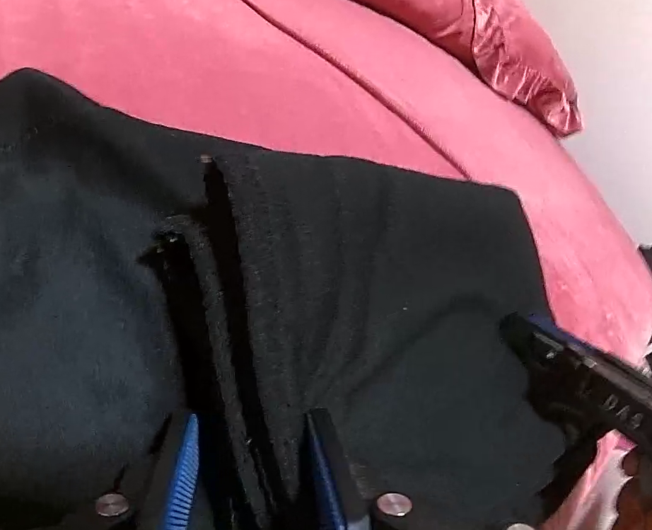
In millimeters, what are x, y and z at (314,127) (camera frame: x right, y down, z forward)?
(-5, -90, 274)

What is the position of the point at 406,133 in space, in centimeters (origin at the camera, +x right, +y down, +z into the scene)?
(7.2, -11.2, 35.7)

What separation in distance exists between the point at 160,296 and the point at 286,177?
0.205ft

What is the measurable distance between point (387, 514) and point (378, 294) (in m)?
0.102

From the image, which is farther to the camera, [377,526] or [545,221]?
[545,221]

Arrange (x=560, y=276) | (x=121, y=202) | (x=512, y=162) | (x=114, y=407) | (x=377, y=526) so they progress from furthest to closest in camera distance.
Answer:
1. (x=512, y=162)
2. (x=560, y=276)
3. (x=121, y=202)
4. (x=114, y=407)
5. (x=377, y=526)

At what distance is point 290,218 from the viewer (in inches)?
5.79

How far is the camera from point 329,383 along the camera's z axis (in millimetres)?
136

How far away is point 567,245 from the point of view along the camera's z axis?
1.659 ft

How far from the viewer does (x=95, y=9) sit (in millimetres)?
236

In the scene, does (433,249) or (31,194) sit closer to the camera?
(31,194)

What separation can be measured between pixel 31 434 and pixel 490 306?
0.695 ft

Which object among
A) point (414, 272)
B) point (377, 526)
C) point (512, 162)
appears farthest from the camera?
point (512, 162)

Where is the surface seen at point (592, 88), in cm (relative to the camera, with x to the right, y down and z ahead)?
(115.5, -75.4, 148.0)

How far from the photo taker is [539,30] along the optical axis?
849 millimetres

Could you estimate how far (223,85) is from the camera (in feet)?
0.817

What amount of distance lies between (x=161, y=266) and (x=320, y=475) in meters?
0.083

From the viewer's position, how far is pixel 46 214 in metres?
0.118

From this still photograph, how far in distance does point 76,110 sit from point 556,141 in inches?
49.51

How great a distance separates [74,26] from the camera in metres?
0.213

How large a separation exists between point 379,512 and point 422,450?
0.278 feet

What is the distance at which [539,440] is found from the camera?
0.194 meters

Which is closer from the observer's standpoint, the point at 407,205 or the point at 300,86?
the point at 407,205
